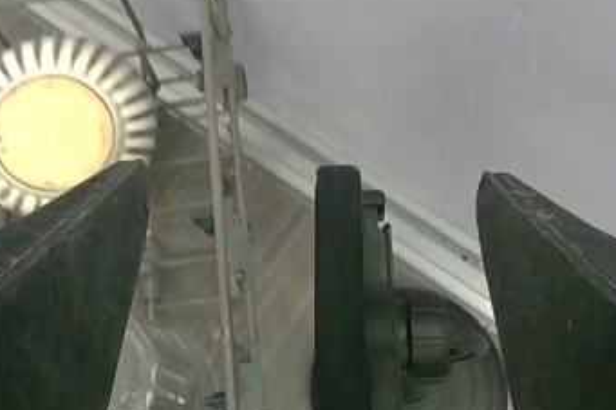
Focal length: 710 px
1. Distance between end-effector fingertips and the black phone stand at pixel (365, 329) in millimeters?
53mm
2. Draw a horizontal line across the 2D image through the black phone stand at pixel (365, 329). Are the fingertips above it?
yes
